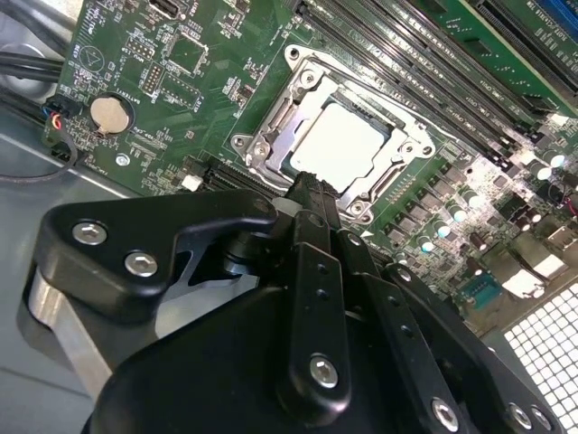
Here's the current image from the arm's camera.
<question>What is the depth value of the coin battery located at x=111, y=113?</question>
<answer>18.9 cm</answer>
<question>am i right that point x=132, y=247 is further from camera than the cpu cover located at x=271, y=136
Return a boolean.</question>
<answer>False</answer>
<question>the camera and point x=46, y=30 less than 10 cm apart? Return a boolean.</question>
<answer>False</answer>
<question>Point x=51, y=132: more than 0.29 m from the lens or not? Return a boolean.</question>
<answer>False</answer>
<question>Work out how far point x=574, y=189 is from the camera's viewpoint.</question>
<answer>21.1 cm</answer>
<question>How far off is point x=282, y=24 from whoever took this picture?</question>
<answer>17.4 cm</answer>
